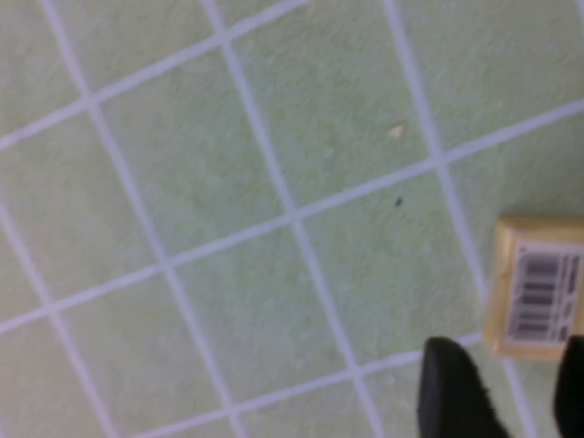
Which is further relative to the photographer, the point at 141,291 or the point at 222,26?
the point at 141,291

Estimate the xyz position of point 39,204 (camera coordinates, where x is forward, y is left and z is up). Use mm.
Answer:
(170, 76, 8)

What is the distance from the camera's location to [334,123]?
0.153 metres

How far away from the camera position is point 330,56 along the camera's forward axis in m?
0.148

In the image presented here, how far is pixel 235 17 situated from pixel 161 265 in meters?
0.075

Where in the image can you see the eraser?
(537, 299)

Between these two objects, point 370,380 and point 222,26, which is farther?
point 370,380

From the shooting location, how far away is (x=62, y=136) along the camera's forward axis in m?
0.163

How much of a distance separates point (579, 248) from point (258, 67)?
102 mm

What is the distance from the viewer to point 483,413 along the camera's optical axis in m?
0.088

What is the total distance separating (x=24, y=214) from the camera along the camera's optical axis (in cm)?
17.2

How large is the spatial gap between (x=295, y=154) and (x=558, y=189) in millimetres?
72

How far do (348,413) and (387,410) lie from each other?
0.012 m

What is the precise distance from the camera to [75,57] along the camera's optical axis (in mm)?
157

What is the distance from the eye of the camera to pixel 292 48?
0.149m

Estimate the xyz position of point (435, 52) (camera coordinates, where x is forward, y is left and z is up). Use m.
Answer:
(0.145, -0.038, 0.046)

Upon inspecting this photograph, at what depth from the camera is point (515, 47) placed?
0.467ft
